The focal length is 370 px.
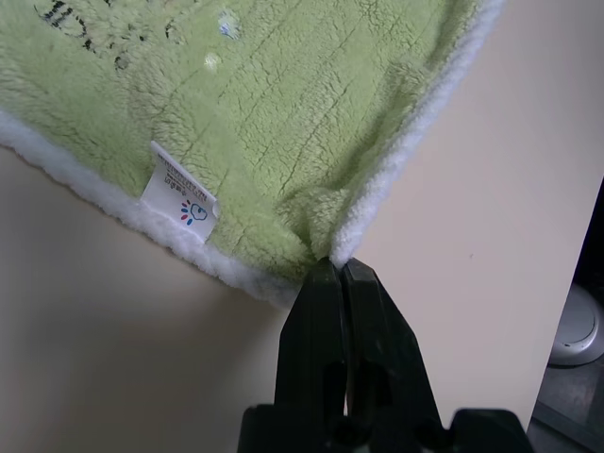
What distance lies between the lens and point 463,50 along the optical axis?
16.0 centimetres

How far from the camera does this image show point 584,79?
0.795 feet

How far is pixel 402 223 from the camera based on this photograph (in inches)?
7.34

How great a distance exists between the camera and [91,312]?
0.442ft

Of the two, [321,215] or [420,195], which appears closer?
[321,215]

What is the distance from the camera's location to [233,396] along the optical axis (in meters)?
0.152

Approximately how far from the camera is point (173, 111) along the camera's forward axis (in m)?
0.127

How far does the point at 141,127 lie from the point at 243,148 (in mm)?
35

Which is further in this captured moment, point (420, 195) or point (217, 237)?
point (420, 195)

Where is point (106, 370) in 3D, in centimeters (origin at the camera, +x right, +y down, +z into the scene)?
(-7.2, 5.2, 13.6)

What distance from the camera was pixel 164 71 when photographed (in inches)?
5.06

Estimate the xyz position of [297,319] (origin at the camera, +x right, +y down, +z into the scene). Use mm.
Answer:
(-1, 21, 86)

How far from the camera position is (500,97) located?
0.704ft

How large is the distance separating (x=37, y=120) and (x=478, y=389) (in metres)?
0.229

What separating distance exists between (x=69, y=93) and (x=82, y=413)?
111 mm

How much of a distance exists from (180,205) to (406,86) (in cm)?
10.3

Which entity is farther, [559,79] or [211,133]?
[559,79]

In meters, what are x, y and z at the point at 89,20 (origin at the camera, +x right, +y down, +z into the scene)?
(-0.073, -0.072, 0.127)

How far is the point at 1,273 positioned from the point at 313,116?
0.124m

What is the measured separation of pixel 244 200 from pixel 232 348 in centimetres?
6.3

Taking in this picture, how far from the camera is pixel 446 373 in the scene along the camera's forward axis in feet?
0.628
